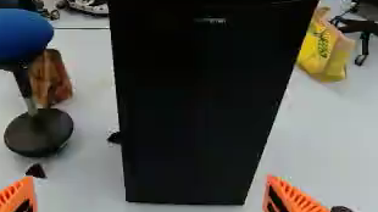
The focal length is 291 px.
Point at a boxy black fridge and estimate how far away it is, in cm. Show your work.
Location: (208, 84)
Edges: (115, 78), (289, 78)
Size in pixels = 289 − 115 = 174 px
Real size ≈ 44.3 cm
Distance from the camera = focal length × real size / size in pixels = 291 × 44.3 / 174 = 74.1 cm
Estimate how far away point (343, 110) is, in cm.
151.8
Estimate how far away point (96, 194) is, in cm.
114.4
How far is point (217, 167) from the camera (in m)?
0.96
